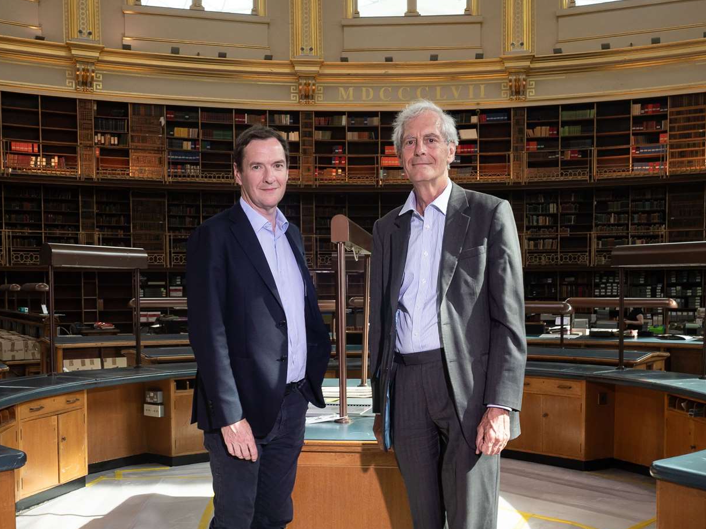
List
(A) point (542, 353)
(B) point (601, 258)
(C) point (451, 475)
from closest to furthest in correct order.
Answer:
(C) point (451, 475)
(A) point (542, 353)
(B) point (601, 258)

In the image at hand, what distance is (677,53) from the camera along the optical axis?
1099cm

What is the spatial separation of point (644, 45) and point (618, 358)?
8929 millimetres

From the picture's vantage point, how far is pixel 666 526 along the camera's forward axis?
1894 mm

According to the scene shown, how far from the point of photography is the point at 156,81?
469 inches

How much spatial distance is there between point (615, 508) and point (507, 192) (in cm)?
890

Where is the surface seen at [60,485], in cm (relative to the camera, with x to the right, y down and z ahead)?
(-164, 124, 376)

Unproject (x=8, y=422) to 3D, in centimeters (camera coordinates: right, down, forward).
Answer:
(-170, 78, 332)

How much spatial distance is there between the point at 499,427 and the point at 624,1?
39.6 ft

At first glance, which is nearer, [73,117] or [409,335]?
[409,335]

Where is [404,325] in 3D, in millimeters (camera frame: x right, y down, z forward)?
(133, 159, 1705)

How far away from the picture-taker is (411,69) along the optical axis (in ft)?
39.8

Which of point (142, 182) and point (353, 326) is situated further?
point (142, 182)

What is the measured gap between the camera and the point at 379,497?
2427mm

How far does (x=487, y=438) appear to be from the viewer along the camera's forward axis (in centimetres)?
155

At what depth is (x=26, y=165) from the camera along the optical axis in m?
11.2

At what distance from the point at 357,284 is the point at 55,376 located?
786cm

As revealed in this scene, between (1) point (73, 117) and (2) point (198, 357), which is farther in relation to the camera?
(1) point (73, 117)

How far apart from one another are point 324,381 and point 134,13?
1043 centimetres

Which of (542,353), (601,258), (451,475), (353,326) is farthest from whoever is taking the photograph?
(601,258)

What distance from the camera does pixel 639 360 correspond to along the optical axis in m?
4.38

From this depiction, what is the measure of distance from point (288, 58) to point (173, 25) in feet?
6.96

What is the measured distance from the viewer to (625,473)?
13.4ft
